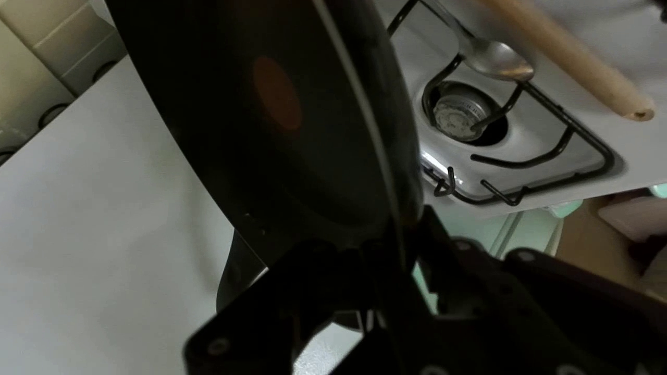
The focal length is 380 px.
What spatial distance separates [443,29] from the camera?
1.038ft

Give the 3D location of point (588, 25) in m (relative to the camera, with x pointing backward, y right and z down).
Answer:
(-0.241, 0.158, -0.103)

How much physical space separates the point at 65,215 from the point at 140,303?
143mm

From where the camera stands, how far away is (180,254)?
19.80 inches

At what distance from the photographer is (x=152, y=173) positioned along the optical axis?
0.508 meters

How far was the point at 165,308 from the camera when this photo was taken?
48.8cm

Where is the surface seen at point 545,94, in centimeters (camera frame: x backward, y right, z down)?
(-30.6, 16.7, -7.6)

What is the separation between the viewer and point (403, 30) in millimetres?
344

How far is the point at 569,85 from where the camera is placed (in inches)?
11.21

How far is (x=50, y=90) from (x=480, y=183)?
1.858 feet

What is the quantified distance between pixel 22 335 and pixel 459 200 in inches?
22.06

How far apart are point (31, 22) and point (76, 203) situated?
21.4cm

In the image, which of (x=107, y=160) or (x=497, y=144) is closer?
(x=497, y=144)

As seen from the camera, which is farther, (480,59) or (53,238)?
(53,238)

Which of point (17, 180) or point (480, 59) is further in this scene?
point (17, 180)

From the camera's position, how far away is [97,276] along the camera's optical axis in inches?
18.59

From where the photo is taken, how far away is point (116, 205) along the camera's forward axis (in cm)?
49.1

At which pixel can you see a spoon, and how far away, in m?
(497, 59), 0.294 m

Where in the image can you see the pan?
(333, 151)
